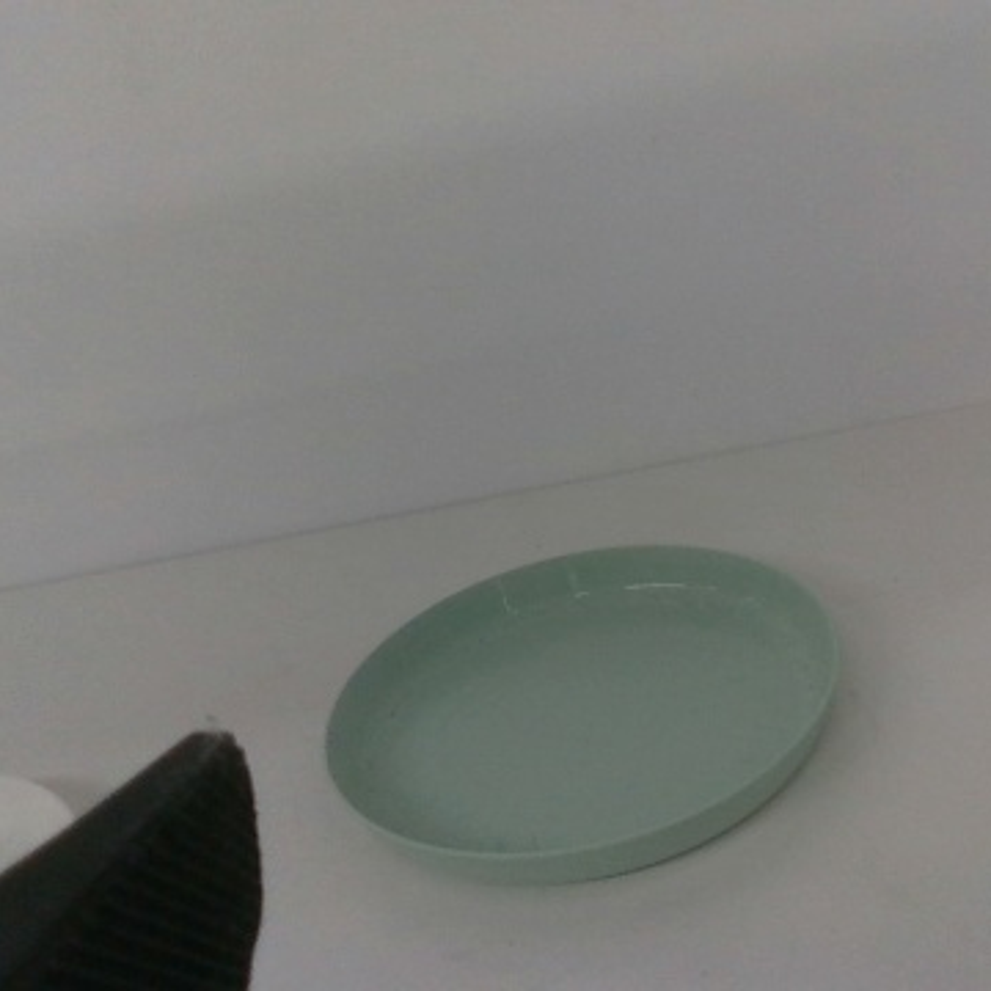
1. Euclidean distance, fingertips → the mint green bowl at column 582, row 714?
~0.335 metres
